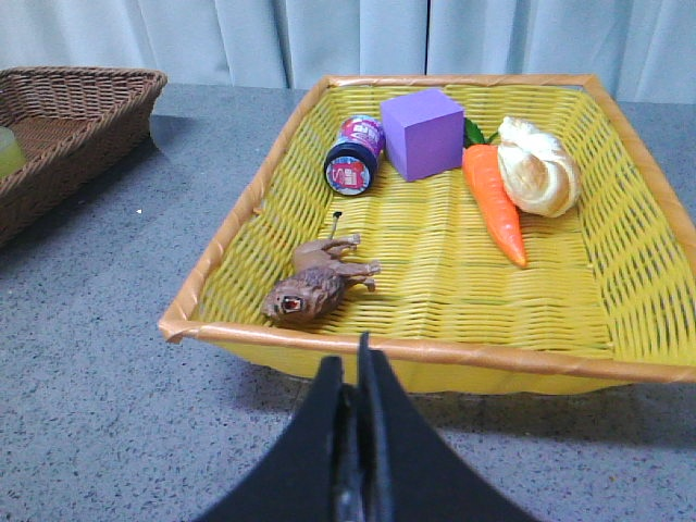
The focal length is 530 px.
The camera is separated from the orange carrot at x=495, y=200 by 17.2 inches.
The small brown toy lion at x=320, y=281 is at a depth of 13.5 inches.
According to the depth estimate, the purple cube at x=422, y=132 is 18.9 inches from the camera.
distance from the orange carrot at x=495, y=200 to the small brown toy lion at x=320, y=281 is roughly 6.9 inches
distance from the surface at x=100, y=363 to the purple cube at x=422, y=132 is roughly 12.5 inches
